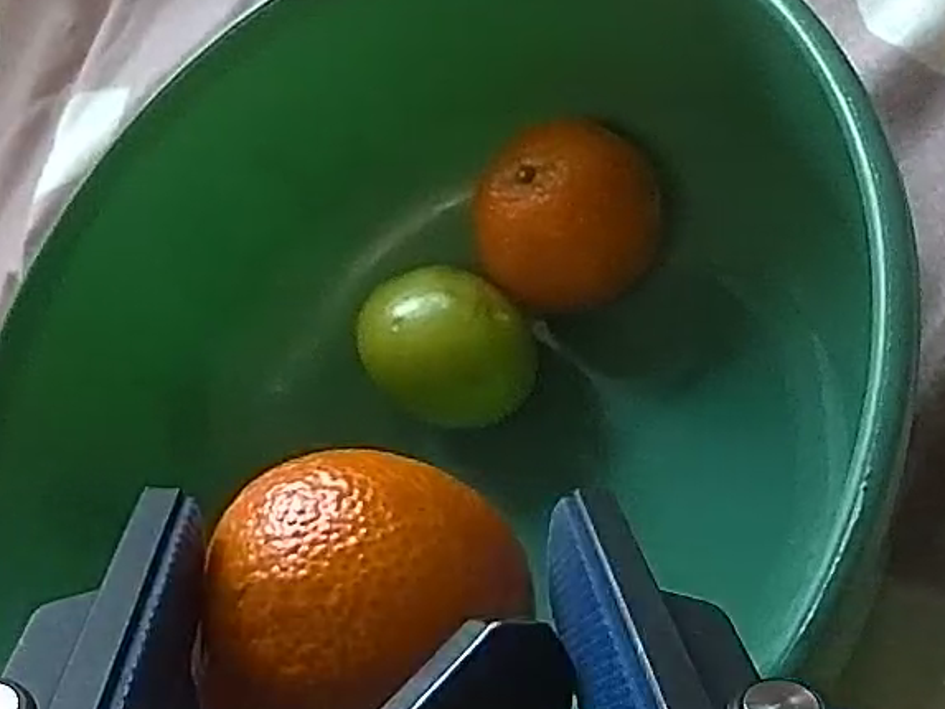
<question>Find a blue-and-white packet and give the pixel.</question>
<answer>I can't spot any blue-and-white packet.</answer>
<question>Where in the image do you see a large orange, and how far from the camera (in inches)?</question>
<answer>(352, 591), 4 in</answer>
